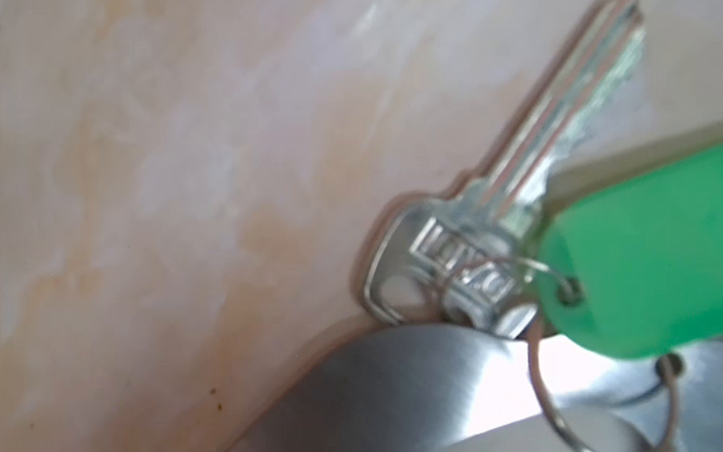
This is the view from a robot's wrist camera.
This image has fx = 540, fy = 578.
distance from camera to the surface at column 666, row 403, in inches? 3.9 in or so.
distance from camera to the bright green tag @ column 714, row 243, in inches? 3.5 in or so.
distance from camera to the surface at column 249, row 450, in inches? 3.7 in or so.
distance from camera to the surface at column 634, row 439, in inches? 4.0 in or so.
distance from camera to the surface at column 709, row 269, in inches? 3.5 in or so.
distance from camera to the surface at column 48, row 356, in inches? 3.4 in or so.
